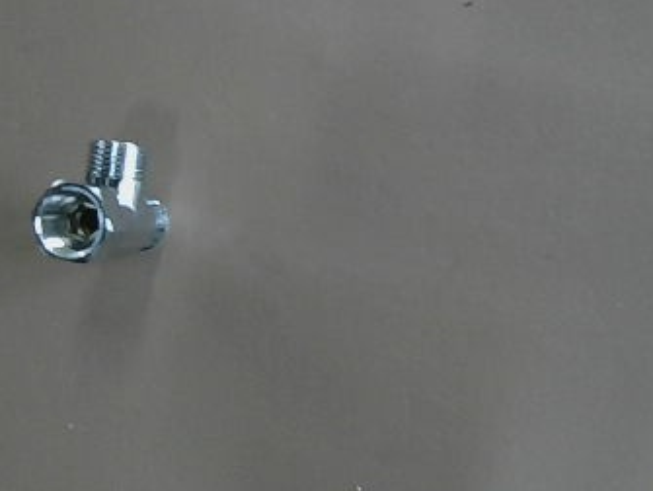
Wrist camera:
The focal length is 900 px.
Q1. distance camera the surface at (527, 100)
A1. 30.5 centimetres

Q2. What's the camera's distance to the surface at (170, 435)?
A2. 33.4 centimetres

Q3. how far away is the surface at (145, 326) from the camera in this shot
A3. 33.5 centimetres

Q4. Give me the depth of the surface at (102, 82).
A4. 33.6 centimetres

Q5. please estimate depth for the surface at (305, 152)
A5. 32.1 centimetres

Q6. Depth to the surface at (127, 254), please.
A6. 33.6 centimetres

